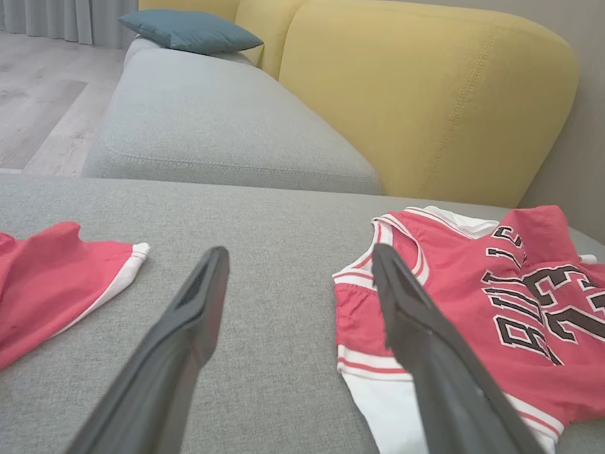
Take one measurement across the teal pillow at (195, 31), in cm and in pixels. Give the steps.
True size: about 65.6 cm
Opposite edges: (119, 18), (263, 43)
Size in the image = sqrt((263 - 119)^2 + (43 - 18)^2) = 146 px
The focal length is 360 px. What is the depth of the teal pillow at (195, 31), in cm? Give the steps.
Distance from the camera = focal length * true size / size in the image = 360 * 65.6 / 146 = 161.8 cm
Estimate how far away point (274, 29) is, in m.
1.639
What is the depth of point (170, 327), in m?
0.076
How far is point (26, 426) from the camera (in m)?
0.174
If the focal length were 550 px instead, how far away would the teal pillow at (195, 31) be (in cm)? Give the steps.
Distance from the camera = focal length * true size / size in the image = 550 * 65.6 / 146 = 247.1 cm
